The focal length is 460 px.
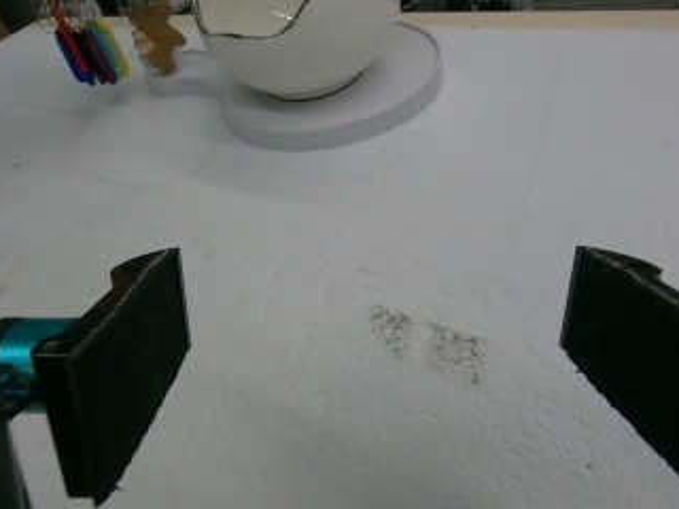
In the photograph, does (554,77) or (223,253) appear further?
(554,77)

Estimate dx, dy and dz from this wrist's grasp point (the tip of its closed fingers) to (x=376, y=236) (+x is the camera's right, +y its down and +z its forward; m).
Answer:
(0.013, -0.016, 0.124)

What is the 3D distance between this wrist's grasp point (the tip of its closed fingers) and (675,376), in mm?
63

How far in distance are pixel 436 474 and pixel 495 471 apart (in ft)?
0.064

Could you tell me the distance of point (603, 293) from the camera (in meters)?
0.088

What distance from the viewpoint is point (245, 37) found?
10.30 inches

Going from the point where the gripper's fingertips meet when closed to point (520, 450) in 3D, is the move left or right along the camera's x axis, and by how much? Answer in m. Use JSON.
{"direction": "right", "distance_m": 0.056}

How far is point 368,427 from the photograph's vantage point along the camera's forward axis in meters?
0.172

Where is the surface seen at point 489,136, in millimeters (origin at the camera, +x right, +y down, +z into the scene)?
(89, -70, 277)

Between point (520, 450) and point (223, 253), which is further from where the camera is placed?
point (223, 253)

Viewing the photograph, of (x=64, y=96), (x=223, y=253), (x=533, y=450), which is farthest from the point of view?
(x=64, y=96)

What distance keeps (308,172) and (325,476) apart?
0.581 feet

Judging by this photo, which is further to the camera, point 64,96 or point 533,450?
point 64,96

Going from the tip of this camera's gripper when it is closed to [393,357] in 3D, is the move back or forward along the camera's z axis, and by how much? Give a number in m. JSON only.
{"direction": "forward", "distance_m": 0.076}

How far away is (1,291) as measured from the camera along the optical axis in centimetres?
25.6

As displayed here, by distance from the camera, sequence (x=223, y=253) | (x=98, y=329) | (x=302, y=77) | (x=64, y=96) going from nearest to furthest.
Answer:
(x=98, y=329)
(x=223, y=253)
(x=302, y=77)
(x=64, y=96)

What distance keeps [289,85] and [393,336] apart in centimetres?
17.8

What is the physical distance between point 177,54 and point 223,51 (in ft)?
0.438

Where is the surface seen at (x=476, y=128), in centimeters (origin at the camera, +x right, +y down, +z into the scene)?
(8.4, -7.7, 28.5)

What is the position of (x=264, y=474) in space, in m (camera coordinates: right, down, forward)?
(-0.027, 0.079, 0.166)

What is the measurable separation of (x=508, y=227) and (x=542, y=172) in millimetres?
46

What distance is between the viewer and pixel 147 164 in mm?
321

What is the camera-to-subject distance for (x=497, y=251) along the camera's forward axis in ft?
0.714

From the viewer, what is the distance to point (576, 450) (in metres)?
0.155

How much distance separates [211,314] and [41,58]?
481 mm

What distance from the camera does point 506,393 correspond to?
0.564 ft

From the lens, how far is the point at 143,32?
0.356m
